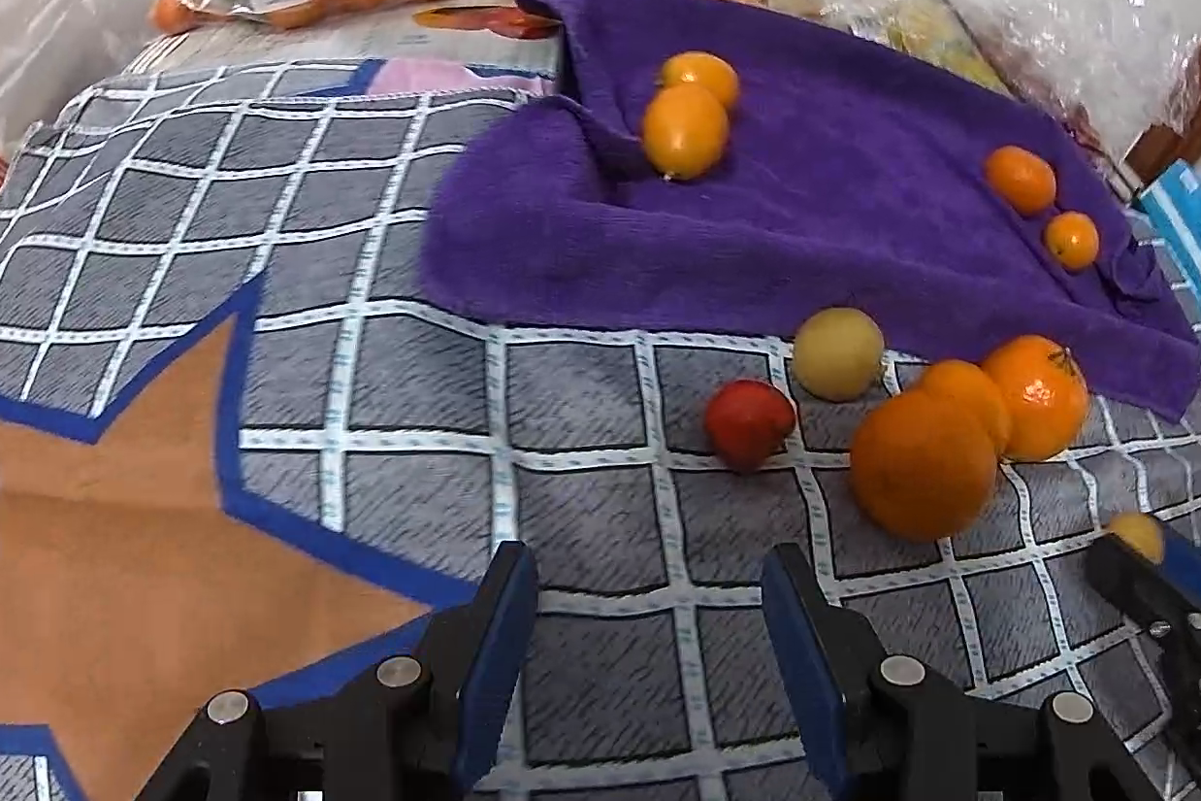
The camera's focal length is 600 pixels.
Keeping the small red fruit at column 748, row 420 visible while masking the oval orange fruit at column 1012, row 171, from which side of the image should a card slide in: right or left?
Right
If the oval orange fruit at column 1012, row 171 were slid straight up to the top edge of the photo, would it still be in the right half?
Yes
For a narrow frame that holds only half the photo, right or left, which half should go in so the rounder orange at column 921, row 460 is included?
Right
